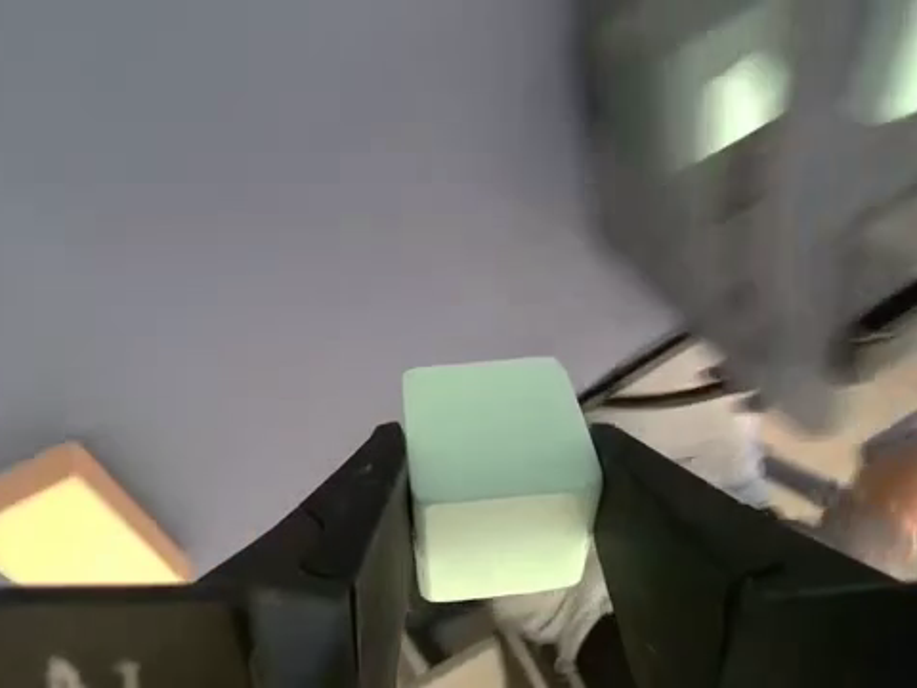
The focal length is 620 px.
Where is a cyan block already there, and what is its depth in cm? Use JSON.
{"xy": [505, 474], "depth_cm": 9.2}
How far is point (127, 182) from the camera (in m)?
0.126
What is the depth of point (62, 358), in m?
0.140
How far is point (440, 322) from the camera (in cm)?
18.5
